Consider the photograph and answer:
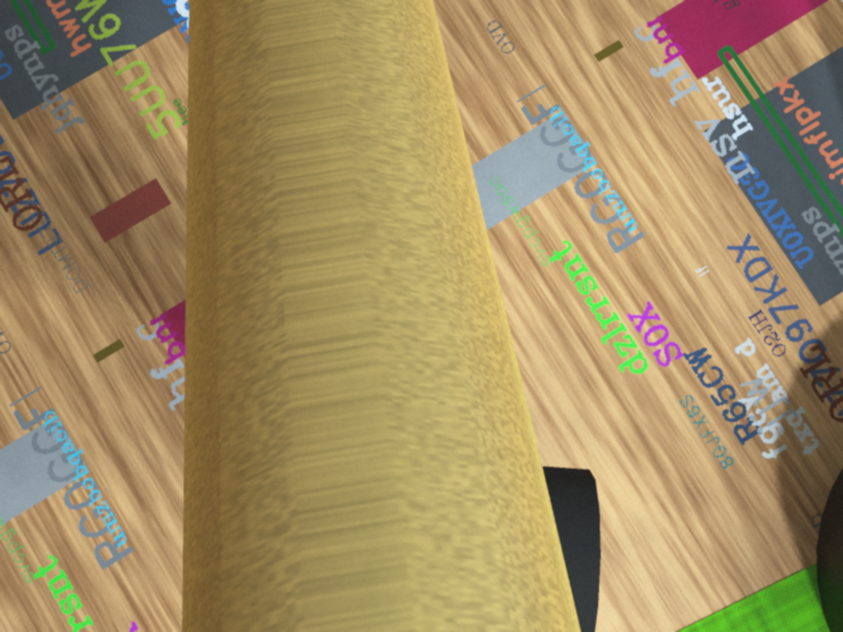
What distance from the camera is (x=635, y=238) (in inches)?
21.88

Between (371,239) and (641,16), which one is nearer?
(371,239)

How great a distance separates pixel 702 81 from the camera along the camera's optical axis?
567mm

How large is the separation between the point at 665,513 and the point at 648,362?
0.230 ft

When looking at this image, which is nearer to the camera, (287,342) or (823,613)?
(287,342)

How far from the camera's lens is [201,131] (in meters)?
0.19

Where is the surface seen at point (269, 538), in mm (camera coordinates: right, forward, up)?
(-17, 131, -25)

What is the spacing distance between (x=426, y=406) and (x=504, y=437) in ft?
0.04

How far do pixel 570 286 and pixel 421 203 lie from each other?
15.40 inches

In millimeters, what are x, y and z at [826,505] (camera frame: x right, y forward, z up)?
(186, 535, -87)

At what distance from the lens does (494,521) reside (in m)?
0.13

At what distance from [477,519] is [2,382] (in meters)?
0.46

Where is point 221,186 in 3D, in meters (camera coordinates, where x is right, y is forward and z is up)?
(-0.030, 0.175, 0.019)

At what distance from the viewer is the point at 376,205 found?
16.4 centimetres

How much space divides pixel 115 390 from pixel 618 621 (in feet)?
0.84

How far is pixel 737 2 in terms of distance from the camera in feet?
1.88

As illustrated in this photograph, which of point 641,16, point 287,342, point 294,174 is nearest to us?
point 287,342

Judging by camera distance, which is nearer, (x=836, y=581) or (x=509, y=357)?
(x=509, y=357)

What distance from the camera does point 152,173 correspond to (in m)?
0.56

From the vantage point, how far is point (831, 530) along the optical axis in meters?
0.52

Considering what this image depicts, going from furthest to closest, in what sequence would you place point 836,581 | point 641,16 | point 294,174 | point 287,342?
point 641,16 → point 836,581 → point 294,174 → point 287,342

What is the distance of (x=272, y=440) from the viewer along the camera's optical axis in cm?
13.9

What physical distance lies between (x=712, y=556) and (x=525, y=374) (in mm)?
119
